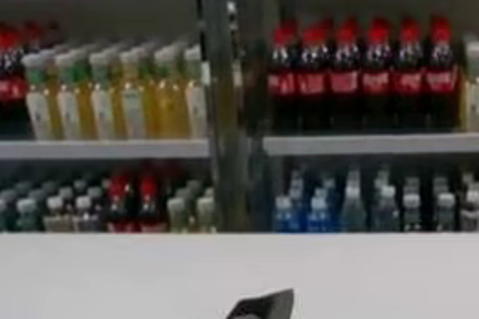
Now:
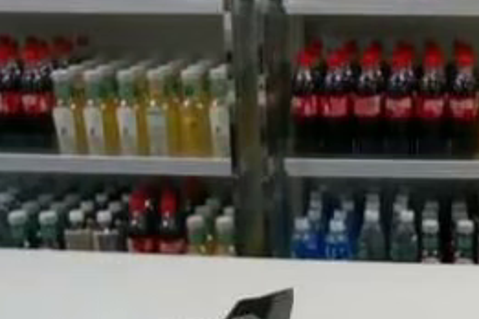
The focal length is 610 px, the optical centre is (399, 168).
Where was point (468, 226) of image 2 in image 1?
[450, 199]
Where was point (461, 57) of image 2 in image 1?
[438, 31]
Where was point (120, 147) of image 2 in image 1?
[96, 131]
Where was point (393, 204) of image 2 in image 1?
[374, 180]
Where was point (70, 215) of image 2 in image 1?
[49, 202]
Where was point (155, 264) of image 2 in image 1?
[131, 244]
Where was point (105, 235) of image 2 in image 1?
[85, 221]
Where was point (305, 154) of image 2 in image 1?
[284, 133]
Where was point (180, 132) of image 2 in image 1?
[157, 115]
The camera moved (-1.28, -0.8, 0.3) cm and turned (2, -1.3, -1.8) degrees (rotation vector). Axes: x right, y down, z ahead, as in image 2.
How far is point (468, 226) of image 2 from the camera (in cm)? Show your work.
In image 1: (450, 199)
Lens distortion: small
With the camera's turn undone = (450, 199) rotated by (-2, 1.3, 1.8) degrees = (463, 222)
Disparity in x = 463 − 468 = -5 px, too small to triangulate
Depth ≈ 139.1 cm
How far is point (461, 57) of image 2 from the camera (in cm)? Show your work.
In image 1: (438, 31)
Lens distortion: small
With the camera's turn undone = (438, 31) rotated by (-2, 1.3, 1.8) degrees = (456, 54)
Disparity in x = 456 − 461 = -5 px, too small to triangulate
Depth ≈ 134.3 cm
